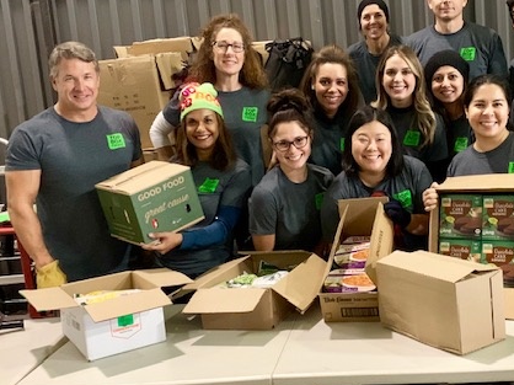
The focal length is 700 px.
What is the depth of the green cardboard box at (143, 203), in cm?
245.7
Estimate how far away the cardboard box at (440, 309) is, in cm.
198.2
